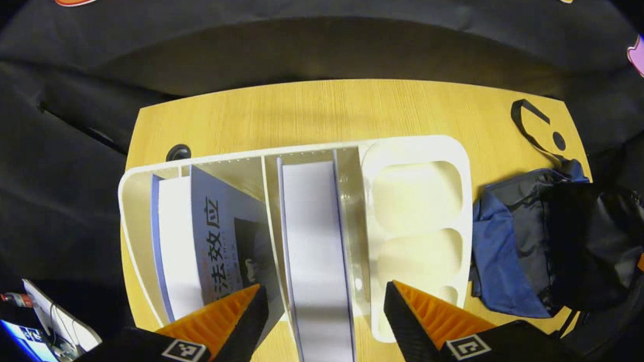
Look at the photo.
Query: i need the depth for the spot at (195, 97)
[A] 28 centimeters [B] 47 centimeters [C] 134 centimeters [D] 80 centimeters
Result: [B]
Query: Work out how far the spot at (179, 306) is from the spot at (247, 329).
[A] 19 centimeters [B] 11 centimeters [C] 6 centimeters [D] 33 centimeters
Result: [C]
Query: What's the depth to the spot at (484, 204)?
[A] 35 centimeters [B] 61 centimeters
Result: [A]
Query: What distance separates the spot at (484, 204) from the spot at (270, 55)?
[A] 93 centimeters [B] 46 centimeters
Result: [B]
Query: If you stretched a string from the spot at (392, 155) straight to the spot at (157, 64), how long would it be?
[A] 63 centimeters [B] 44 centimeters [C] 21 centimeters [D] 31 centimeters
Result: [B]
